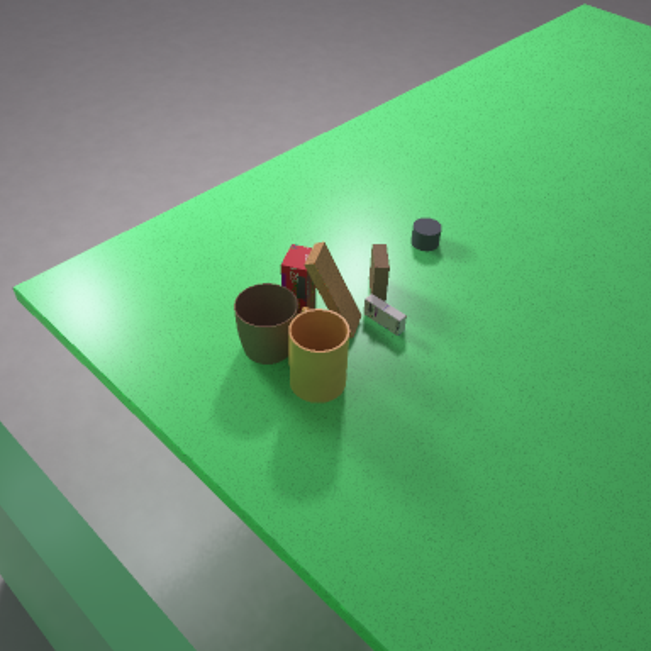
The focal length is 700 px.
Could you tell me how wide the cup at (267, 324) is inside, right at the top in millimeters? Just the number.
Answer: 85
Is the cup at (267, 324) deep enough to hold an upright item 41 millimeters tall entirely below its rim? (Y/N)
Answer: Y.
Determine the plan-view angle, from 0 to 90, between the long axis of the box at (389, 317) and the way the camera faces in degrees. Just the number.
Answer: 49
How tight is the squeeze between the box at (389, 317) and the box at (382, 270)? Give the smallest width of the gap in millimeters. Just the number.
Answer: 15
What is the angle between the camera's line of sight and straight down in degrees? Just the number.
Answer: 45
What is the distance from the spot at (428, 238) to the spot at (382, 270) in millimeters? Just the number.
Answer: 162
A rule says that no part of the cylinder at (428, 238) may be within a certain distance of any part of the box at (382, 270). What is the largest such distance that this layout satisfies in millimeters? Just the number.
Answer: 101
